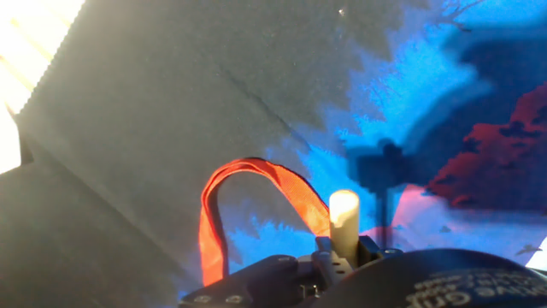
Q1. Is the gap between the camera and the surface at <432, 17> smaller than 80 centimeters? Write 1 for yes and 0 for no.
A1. 1

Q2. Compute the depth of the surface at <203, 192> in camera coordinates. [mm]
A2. ~381 millimeters

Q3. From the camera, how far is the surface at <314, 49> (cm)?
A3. ~33.5 centimeters

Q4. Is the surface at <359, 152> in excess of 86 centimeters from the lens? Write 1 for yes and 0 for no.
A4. 0

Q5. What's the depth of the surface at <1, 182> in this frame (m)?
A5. ~0.463 meters

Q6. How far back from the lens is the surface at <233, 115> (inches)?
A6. ~14.6 inches

